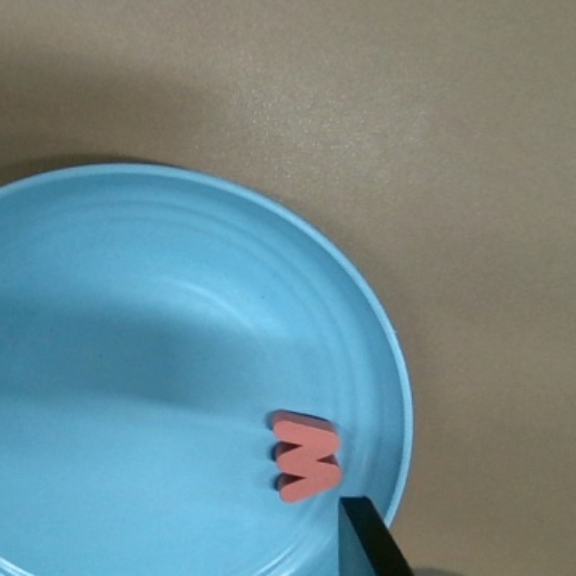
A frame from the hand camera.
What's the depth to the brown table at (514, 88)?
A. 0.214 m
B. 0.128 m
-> A.
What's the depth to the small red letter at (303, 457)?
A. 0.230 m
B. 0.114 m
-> A.
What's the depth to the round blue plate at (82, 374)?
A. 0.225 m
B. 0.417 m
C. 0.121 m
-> A.
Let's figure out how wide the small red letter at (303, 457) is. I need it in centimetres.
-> 2.3 cm
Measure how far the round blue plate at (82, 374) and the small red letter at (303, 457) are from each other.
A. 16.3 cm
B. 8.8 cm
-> B.
